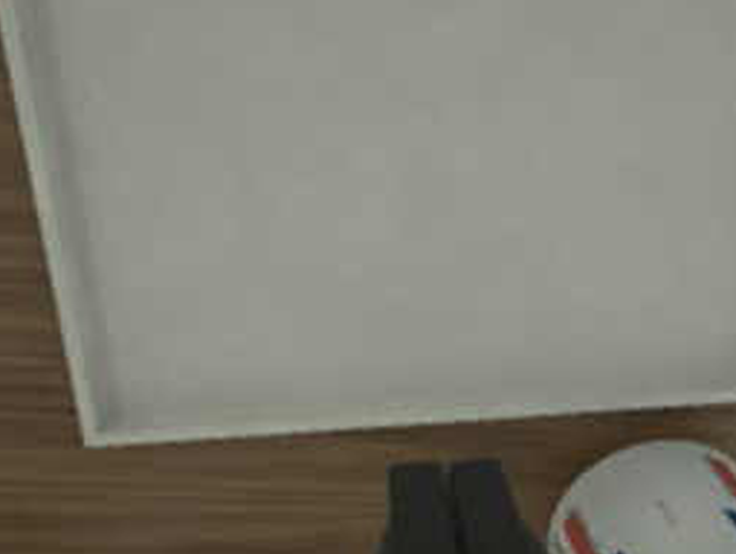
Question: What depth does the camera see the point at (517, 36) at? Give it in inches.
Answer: The depth is 7.3 in.

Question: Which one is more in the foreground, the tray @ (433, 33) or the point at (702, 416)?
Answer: That would be the tray @ (433, 33).

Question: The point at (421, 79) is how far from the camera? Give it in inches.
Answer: Roughly 7.4 in.

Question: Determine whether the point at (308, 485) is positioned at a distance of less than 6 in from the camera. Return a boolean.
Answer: False

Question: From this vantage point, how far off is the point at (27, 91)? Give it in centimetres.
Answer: 17.6 cm.

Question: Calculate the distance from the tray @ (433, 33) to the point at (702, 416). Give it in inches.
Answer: roughly 6.1 in

